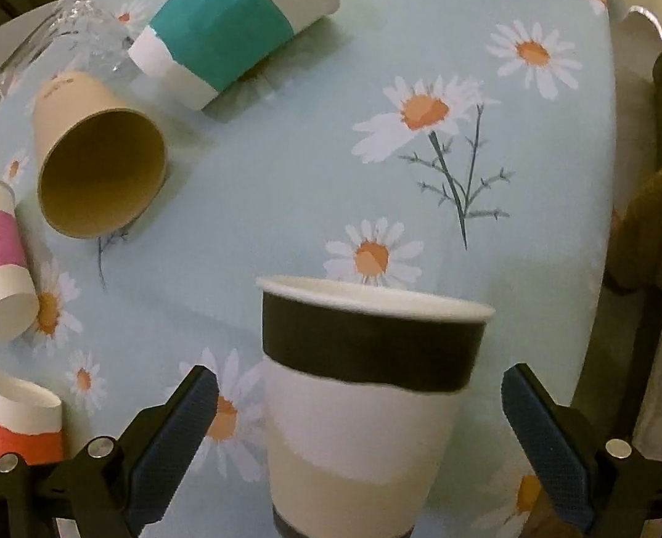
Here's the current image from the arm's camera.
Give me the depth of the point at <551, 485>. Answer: 71 millimeters
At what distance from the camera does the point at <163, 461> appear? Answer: 77 millimeters
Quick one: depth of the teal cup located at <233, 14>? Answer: 134 millimeters
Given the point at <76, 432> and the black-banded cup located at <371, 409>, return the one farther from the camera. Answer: the point at <76, 432>
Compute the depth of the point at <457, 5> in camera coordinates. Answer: 168 millimeters
